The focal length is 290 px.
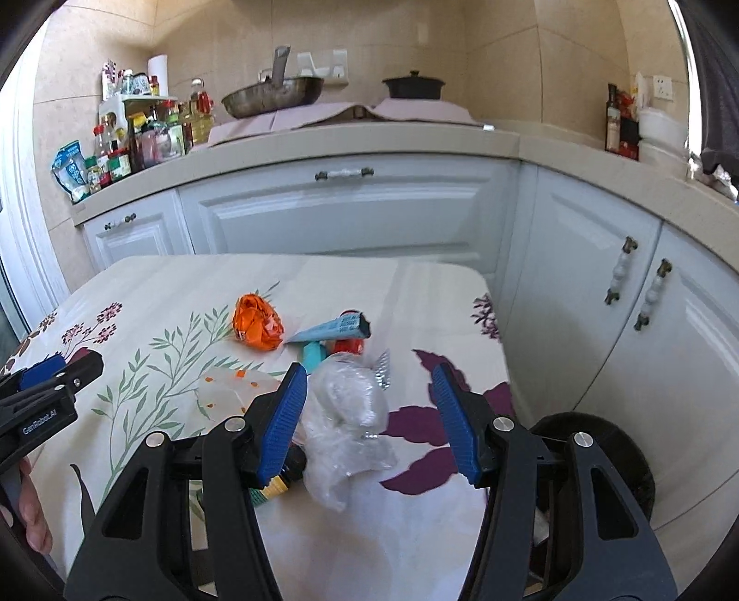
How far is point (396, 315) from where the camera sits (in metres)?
0.268

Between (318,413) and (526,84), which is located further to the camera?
(526,84)

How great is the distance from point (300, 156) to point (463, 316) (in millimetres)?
446

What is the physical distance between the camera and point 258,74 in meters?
0.777

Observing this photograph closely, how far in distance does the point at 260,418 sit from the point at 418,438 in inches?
4.47

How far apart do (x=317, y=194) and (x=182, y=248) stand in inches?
14.17

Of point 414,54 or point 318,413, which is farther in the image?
point 414,54

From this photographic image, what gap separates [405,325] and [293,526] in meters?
0.188

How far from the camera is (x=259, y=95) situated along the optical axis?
0.566 m

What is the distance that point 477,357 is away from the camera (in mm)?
216

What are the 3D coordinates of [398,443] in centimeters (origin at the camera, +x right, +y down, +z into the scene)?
(1.7, 8.9, 15.9)

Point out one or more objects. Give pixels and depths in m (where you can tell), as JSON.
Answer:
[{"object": "orange wrapper ball", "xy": [257, 323], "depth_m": 0.222}, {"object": "flowery tablecloth", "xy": [152, 287], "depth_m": 0.346}, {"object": "light blue tube-like packet", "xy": [330, 328], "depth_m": 0.206}, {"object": "crumpled clear plastic bag", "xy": [350, 416]}, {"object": "dark round bin", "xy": [604, 442]}]

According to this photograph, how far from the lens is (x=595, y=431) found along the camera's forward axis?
0.992 ft

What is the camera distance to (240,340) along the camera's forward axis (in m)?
0.227

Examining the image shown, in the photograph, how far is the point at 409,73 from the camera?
2.769ft

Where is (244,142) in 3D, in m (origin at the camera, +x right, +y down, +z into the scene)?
(-0.251, -0.309, 0.466)

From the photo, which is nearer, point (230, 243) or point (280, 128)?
point (280, 128)

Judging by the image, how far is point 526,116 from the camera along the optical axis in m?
0.605
